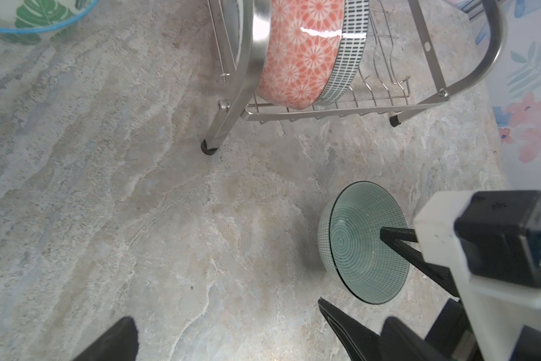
I want a half-size crop that includes the part of the mint-green bowl at (367, 265). Which half do I discard, left or right?
Answer:
Left
Seen through the back of a slide of this image, which side holds the dish rack at (377, 92), left or right?
Answer:
Left
If I flick the dish rack at (377, 92) sideways toward whichever left-or-right border of the image is closest, does it go right or left?
Answer:
Right
